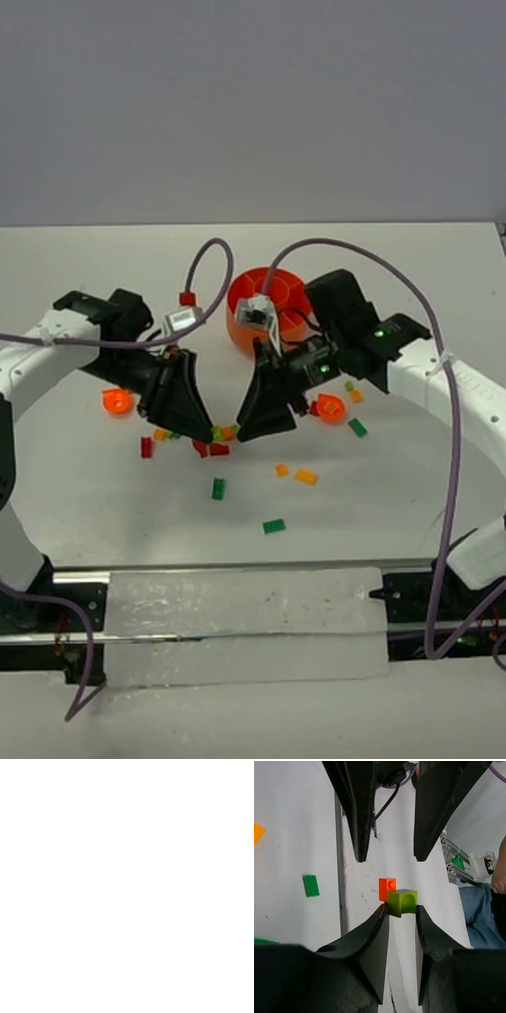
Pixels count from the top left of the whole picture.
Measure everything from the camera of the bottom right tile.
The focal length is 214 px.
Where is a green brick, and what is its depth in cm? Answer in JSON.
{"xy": [310, 886], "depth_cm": 31.1}
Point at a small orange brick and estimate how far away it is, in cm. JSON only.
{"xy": [385, 888], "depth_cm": 14.2}
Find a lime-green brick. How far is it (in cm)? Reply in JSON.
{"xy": [403, 902], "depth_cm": 13.5}
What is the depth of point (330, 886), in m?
0.353
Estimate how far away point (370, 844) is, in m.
0.470
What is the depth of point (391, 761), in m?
0.389
